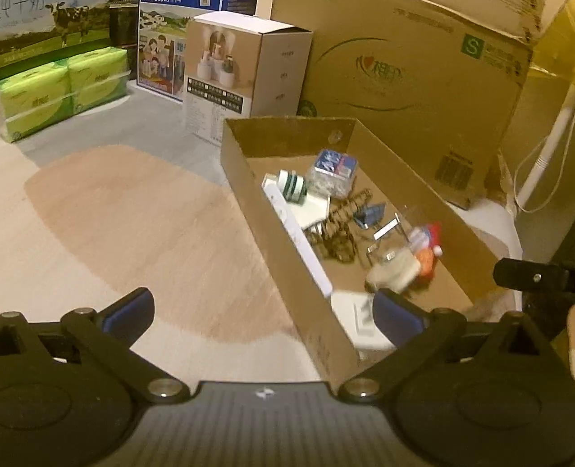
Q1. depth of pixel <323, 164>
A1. 413 mm.

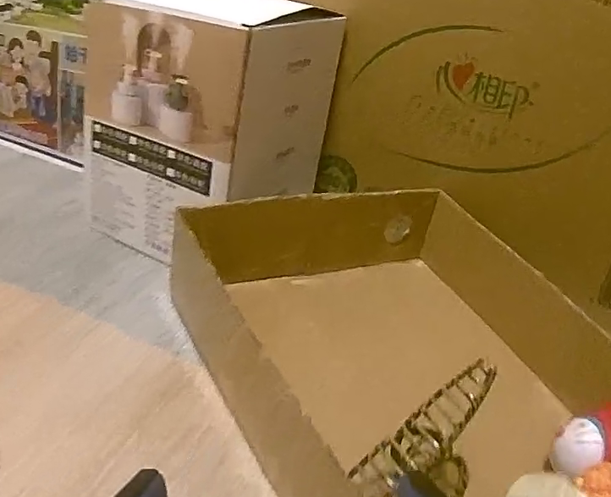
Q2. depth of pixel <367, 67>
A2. 466 mm.

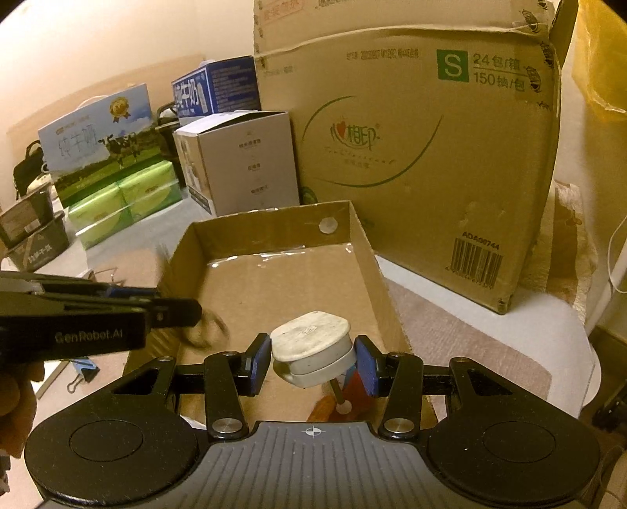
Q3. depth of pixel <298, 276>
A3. 356 mm.

